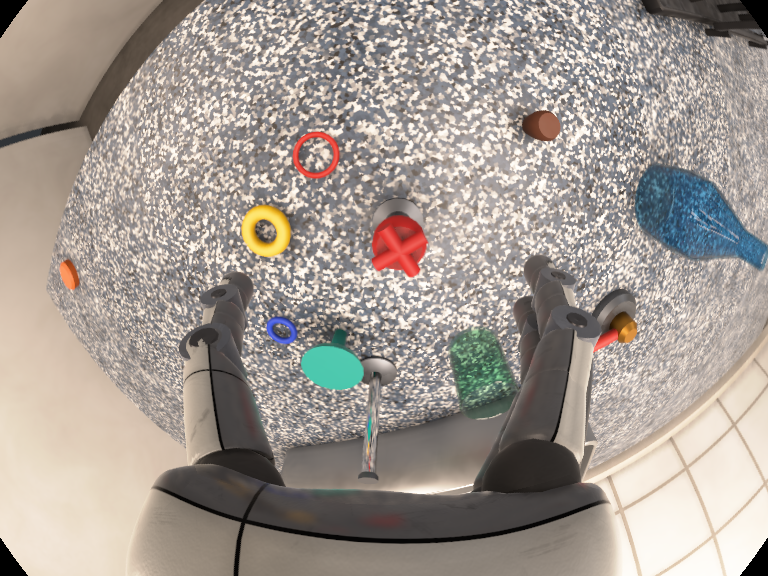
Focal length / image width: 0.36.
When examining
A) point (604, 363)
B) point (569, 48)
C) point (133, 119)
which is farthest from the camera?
point (604, 363)

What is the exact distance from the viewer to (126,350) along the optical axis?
419mm

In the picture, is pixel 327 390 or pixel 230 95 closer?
pixel 230 95

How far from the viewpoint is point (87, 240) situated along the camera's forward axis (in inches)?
11.32

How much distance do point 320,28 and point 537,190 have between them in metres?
0.278

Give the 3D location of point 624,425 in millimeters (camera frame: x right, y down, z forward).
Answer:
(714, 408, 524)

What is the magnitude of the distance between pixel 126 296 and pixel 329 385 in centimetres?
41.2

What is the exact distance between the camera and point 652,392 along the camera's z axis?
0.451m

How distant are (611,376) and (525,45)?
1.880ft

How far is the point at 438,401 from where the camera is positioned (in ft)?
1.377

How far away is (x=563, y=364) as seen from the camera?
52 millimetres

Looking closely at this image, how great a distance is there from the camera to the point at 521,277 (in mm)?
304

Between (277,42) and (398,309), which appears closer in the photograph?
(277,42)

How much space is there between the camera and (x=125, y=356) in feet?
1.416

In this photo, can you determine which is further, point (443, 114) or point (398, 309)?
point (398, 309)

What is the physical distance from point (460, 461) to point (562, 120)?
47.0cm

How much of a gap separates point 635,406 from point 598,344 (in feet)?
1.581

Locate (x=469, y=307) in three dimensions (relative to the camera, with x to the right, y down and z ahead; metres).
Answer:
(0.105, 0.024, 0.327)

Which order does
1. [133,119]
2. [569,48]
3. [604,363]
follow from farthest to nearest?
[604,363] > [133,119] > [569,48]

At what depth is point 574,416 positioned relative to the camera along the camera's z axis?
42 millimetres

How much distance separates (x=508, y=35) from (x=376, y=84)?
14.8cm

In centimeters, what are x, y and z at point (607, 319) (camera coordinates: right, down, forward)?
(32.3, 4.6, 30.6)

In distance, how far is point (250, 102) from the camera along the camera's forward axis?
0.702ft
